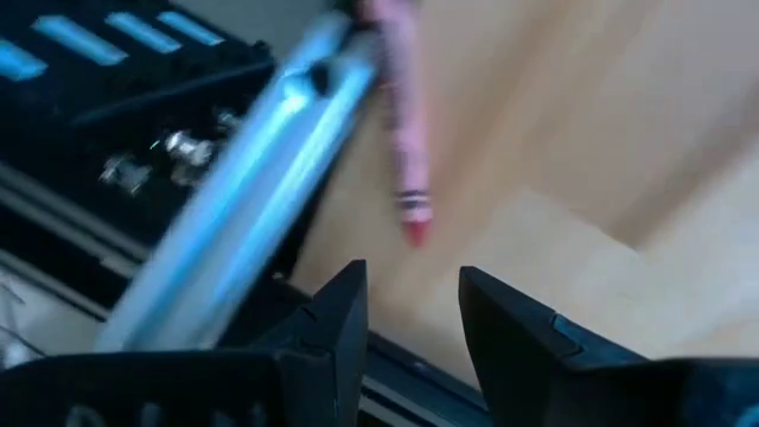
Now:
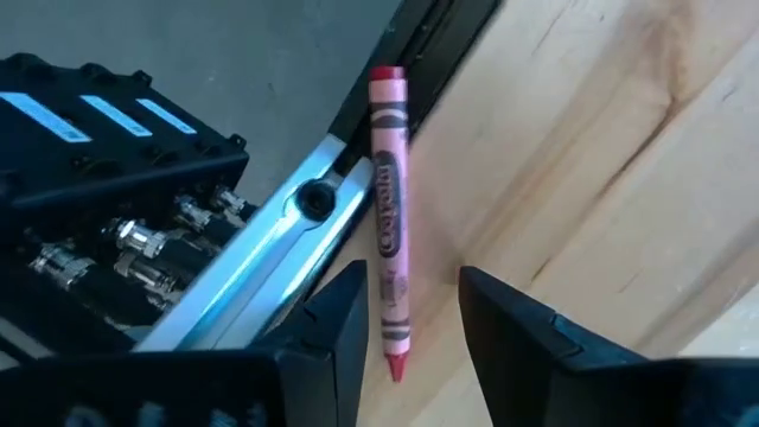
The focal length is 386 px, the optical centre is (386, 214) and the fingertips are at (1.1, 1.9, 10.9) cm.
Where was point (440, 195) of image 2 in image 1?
[444, 63]
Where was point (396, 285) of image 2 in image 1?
[409, 156]
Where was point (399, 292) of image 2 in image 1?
[412, 163]
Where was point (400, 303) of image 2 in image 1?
[414, 173]
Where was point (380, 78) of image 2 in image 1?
out of view
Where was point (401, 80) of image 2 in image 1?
out of view
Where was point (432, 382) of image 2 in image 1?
[453, 248]
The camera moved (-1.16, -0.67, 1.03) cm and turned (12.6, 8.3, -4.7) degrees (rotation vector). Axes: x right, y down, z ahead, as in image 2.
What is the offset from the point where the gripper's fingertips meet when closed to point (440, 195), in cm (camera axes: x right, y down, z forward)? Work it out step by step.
Same point in image 1: (444, 63)
Lens distortion: small
Without the rotation = (444, 63) rotated by (-12.6, -8.3, 4.7) degrees = (394, 158)
Shift in x = 394 - 440 = -46 px
Pixels from centre = 394 - 386 = 8 px
Depth = (focal length * move right - pixels from centre * move ahead) / shift = (386 * (-1.16) - 8 * 1.03) / (-46) = (-447.76 - 8.24) / (-46) = -456 / (-46) = 9.9 cm
Right of the camera = (x - centre x) * depth / focal length = (440 - 386) * 9.9 / 386 = 1.4 cm
Down from the camera = (y - centre y) * depth / focal length = (195 - 214) * 9.9 / 386 = -0.5 cm
From the fingertips = (right, down, depth) - fingertips = (1.4, -0.5, 9.9) - (1.1, 1.9, 10.9) = (0.3, -2.4, -1.0) cm
Between the fingers? no
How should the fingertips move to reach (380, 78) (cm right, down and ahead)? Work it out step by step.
Same point in image 1: out of view, so can't triangulate
Depth by eye ≈ 8.9 cm
Right of the camera = (x - centre x) * depth / focal length = (380 - 386) * 8.9 / 386 = -0.1 cm
Down from the camera = (y - centre y) * depth / focal length = (78 - 214) * 8.9 / 386 = -3.1 cm
From the fingertips = (right, down, depth) - fingertips = (-0.1, -3.1, 8.9) - (1.1, 1.9, 10.9) = (-1.2, -5.0, -2.0) cm
Between the fingers? no
